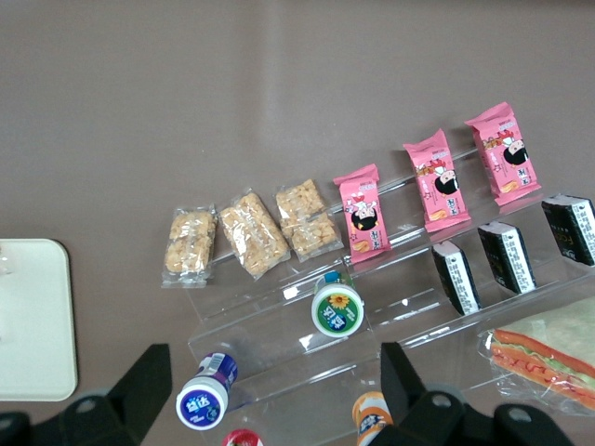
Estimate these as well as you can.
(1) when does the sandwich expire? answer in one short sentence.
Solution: i can't tell its expiry date from this photo.
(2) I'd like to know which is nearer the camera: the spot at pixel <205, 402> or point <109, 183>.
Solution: spot at pixel <205, 402>
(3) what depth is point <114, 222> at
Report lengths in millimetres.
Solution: 551
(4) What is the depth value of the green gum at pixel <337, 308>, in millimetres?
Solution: 379
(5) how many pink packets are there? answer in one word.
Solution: three
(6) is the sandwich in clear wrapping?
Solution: yes, it is
